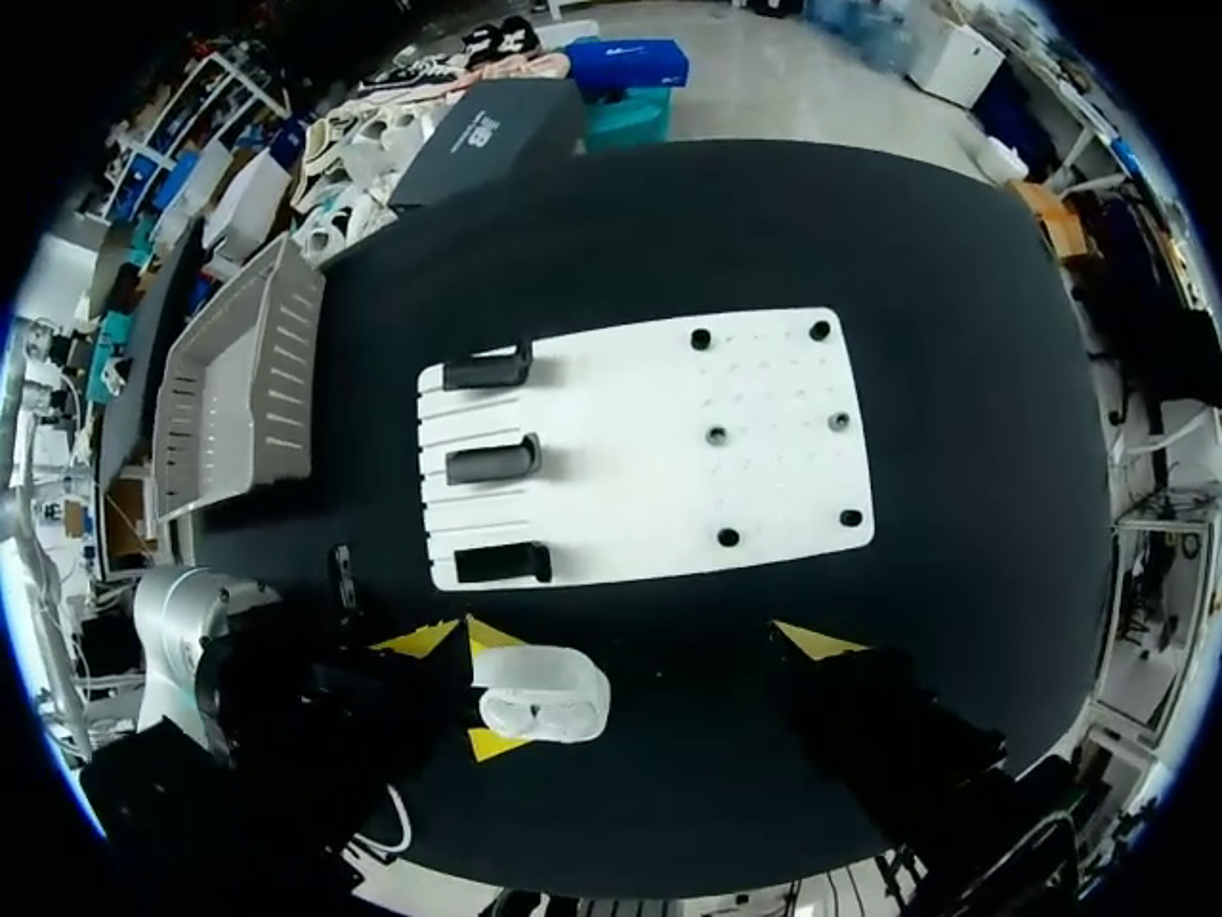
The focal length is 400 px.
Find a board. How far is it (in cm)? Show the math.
Pixel: (764, 430)
Edge pixels: (625, 326), (657, 578)
Apparent size = √((657 - 625)² + (578 - 326)²) = 254 px
Actual size ≈ 16.0 cm
Depth = focal length · actual size / apparent size = 400 · 16.0 / 254 = 25.2 cm
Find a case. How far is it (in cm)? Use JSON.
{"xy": [545, 694], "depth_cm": 12.3}
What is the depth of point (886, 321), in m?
0.230
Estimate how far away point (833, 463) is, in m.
0.226
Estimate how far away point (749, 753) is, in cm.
23.3
